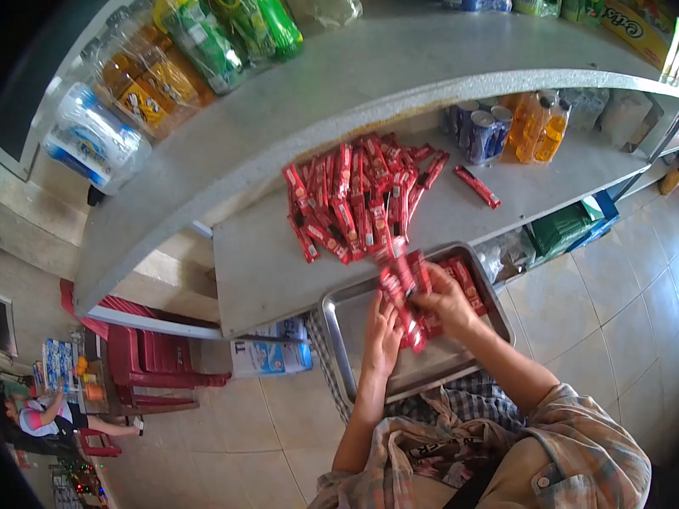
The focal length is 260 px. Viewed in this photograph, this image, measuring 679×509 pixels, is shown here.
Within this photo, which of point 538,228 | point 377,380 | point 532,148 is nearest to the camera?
point 377,380

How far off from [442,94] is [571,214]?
788 millimetres

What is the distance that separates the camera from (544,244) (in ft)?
2.341

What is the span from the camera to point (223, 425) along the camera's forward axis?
3.489 ft

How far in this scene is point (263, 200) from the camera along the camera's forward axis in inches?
27.79

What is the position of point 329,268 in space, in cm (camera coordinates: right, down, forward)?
(-2.3, 3.0, 58.3)

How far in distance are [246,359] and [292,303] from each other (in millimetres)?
520

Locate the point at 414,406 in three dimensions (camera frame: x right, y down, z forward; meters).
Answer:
(0.135, 0.283, 0.410)

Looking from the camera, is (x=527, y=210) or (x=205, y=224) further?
(x=205, y=224)

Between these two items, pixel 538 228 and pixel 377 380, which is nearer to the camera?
pixel 377 380

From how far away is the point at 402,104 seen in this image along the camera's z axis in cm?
17.2

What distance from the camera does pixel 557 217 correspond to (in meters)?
0.605

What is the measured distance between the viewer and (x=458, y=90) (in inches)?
6.39

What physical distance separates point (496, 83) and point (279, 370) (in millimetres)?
983

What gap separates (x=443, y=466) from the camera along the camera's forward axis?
219 mm

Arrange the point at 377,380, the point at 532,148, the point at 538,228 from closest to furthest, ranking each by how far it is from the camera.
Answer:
1. the point at 377,380
2. the point at 532,148
3. the point at 538,228

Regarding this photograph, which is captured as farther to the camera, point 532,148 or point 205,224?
point 205,224

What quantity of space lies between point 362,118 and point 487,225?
45.6cm

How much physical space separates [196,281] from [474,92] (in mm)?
1066

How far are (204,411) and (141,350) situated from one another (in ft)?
2.165

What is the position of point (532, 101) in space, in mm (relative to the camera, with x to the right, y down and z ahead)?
(413, -356, 386)

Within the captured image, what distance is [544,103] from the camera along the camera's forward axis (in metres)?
0.343

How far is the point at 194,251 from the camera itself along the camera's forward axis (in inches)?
35.57
